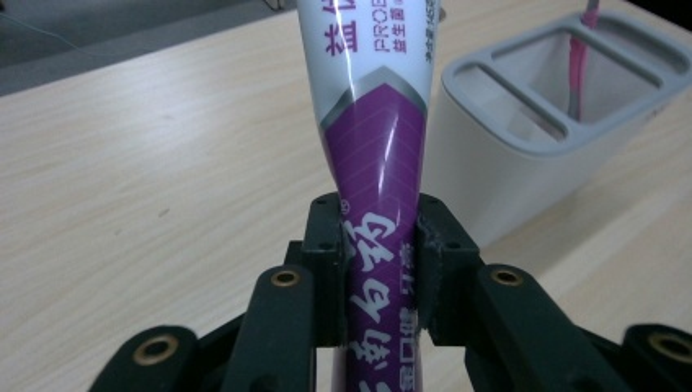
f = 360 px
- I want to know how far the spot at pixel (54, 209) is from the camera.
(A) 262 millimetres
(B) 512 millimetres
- A
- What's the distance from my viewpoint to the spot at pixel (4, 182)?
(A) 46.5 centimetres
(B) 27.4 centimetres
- B
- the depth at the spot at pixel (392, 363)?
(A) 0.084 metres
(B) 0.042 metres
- A
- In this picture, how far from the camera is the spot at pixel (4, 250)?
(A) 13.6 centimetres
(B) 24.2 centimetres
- B
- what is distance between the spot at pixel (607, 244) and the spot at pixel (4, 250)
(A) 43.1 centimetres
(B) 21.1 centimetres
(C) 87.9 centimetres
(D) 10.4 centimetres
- A
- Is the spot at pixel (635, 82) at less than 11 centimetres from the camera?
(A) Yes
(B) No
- B
